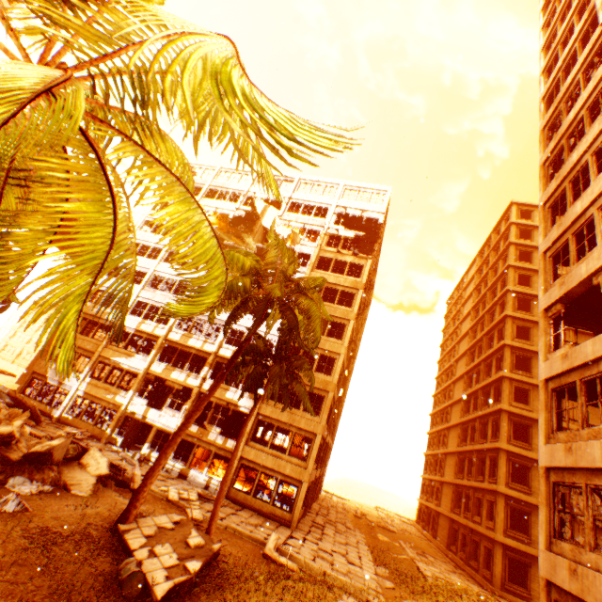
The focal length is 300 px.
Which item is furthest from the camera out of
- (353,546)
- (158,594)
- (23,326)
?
(23,326)

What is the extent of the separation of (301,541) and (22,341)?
80.8 metres

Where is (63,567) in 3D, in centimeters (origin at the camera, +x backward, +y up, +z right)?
(-745, -660, -588)

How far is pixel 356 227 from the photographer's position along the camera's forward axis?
33.0 meters

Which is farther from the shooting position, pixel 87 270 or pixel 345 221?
pixel 345 221

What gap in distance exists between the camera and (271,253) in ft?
39.4

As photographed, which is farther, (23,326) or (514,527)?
(23,326)

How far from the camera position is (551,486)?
31.4 feet

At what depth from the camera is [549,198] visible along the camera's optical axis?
47.5ft

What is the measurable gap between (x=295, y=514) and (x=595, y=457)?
16.4 m

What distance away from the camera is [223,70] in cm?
190

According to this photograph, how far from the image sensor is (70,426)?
21.4 metres

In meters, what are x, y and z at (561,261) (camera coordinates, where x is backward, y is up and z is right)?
(-12.34, 1.60, 10.67)

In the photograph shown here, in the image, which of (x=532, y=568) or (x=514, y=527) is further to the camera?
(x=514, y=527)

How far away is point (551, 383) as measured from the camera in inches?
427

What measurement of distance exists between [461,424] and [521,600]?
51.3 ft

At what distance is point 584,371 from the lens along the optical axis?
9375mm

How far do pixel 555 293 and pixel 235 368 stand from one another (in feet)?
43.7

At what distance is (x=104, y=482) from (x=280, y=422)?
36.5 feet

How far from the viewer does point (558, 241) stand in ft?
42.0

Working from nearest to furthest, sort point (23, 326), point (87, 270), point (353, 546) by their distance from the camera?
point (87, 270) → point (353, 546) → point (23, 326)

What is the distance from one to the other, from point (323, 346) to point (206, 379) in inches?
377

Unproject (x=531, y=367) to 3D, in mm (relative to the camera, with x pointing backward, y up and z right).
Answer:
(-26672, -5876, 20462)
